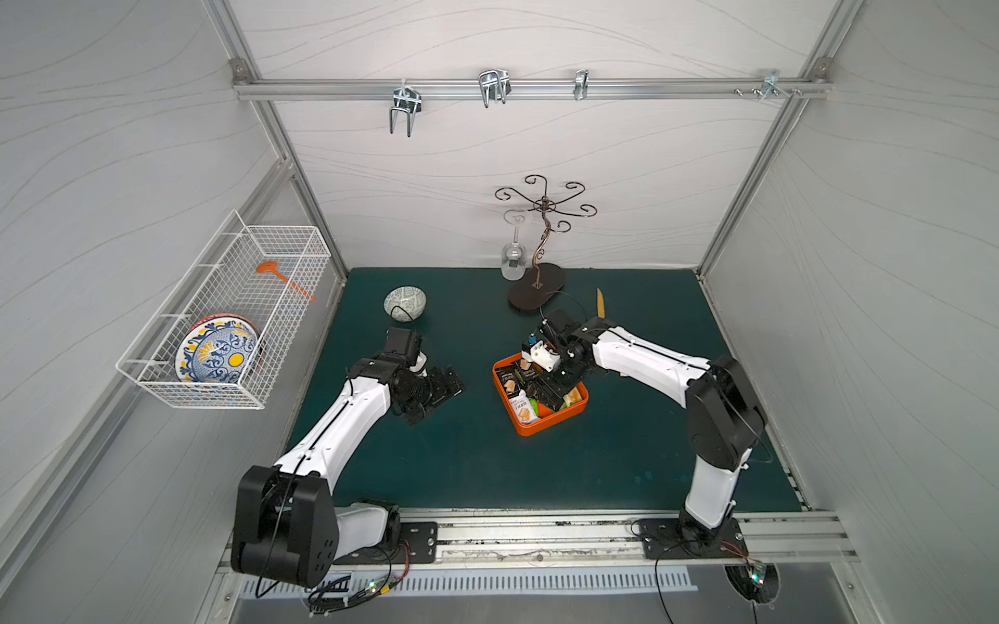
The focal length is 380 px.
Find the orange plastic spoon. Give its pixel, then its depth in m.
(267, 267), 0.797 m
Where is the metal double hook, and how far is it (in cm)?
(406, 98), 79.9 cm
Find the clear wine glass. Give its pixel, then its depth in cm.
(513, 259), 97.3 cm
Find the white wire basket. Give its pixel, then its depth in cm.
(222, 336), 63.4 cm
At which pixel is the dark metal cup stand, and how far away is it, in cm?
(540, 281), 116.6 cm
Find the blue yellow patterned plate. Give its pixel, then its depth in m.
(217, 349), 0.631 m
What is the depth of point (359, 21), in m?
0.758
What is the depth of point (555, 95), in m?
0.806
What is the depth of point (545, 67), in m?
0.816
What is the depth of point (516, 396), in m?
0.922
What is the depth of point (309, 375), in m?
1.037
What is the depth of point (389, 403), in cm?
59.5
